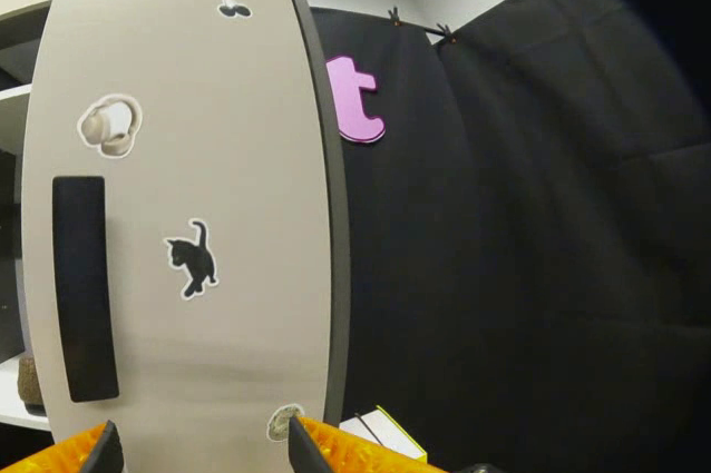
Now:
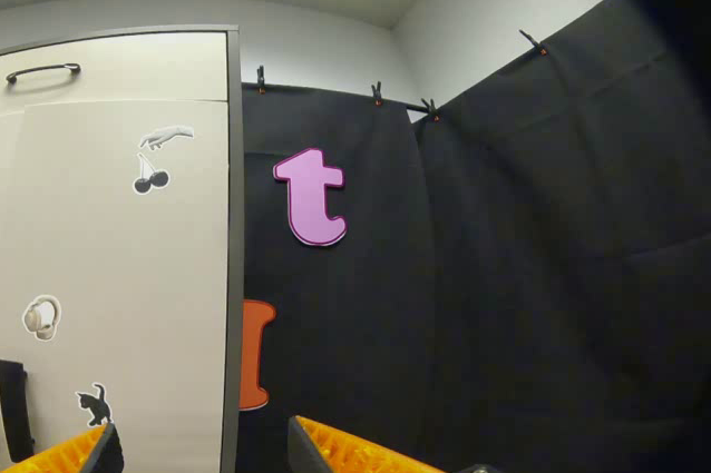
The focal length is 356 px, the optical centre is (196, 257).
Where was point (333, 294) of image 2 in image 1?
[382, 192]
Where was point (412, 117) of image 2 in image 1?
[431, 38]
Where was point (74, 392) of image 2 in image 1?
[162, 241]
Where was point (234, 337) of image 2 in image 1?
[340, 172]
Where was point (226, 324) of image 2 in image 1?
[331, 155]
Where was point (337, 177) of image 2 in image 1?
[369, 82]
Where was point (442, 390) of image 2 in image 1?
[494, 298]
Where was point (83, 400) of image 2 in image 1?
[175, 251]
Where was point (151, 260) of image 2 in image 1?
[241, 85]
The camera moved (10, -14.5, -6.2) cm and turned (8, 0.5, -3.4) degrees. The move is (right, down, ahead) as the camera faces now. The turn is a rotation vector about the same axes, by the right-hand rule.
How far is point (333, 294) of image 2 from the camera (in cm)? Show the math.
In image 1: (382, 192)
Lens distortion: too large to triangulate
Depth by eye ~ 82.0 cm
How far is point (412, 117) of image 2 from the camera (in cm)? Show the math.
In image 1: (431, 38)
Lens distortion: too large to triangulate
Depth by eye ~ 96.8 cm
